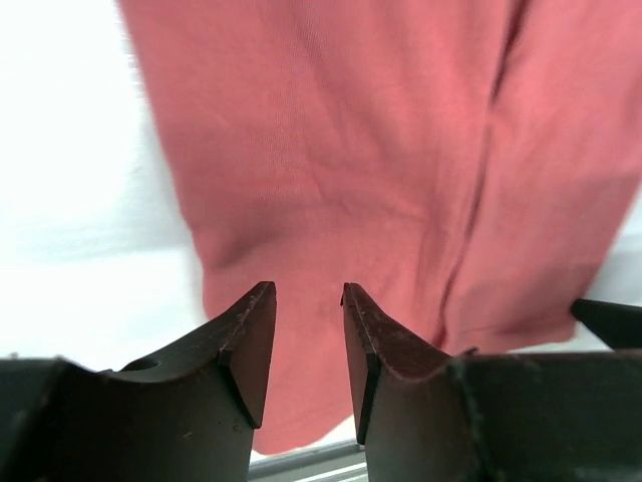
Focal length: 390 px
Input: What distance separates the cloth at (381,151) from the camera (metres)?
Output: 0.157 m
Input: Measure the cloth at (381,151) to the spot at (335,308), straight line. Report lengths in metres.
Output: 0.086 m
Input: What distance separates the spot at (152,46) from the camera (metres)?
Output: 0.119 m
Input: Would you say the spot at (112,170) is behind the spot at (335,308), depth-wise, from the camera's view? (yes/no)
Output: No
